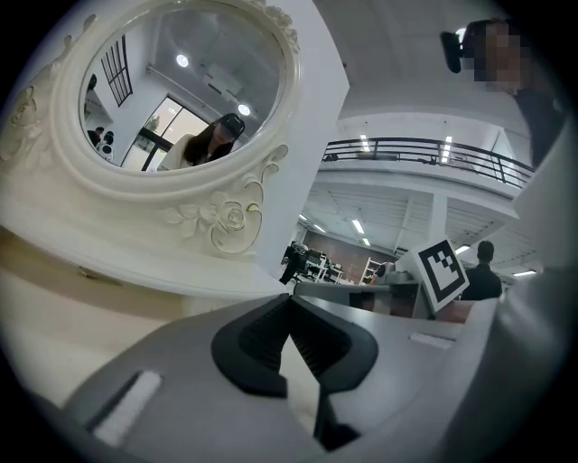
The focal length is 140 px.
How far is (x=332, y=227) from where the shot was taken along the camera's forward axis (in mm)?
5120

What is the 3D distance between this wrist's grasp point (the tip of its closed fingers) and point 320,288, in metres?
0.04

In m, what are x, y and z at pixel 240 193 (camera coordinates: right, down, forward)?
(-0.108, -0.081, 0.289)

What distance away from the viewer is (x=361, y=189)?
2620 millimetres

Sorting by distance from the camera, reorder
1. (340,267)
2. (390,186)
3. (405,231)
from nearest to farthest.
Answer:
(390,186), (405,231), (340,267)

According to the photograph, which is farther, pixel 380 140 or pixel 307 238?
pixel 307 238

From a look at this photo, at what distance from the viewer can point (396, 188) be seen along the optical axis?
81.12 inches

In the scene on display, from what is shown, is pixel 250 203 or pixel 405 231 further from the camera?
pixel 405 231

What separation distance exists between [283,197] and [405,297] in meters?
0.39

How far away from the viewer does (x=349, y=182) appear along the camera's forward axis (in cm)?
252.5

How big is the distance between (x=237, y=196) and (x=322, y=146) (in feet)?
1.52

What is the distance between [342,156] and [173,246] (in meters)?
3.92

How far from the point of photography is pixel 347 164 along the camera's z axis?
2538 millimetres

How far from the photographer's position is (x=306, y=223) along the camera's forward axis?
5048 mm

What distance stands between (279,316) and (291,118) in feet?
1.45

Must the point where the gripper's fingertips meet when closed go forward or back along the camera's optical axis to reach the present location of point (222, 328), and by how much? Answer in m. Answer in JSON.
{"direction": "back", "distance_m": 0.054}

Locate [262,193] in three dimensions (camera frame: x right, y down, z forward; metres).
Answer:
(-0.065, -0.092, 0.324)

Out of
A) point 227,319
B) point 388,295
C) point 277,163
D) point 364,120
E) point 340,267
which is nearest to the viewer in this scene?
point 227,319

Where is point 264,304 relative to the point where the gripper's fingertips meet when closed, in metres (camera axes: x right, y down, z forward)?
(-0.025, -0.001, -0.022)

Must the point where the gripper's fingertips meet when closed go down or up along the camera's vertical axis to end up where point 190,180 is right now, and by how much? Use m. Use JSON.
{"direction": "up", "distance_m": 0.140}

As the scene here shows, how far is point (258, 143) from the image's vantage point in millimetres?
272

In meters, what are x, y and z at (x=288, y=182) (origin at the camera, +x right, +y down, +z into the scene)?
(-0.001, -0.156, 0.428)

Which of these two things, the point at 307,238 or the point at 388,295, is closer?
the point at 388,295

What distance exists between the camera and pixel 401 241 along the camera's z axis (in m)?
3.82

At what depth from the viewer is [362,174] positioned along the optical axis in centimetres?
240.1

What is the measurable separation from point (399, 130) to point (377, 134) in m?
0.62

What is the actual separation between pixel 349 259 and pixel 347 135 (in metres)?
4.22
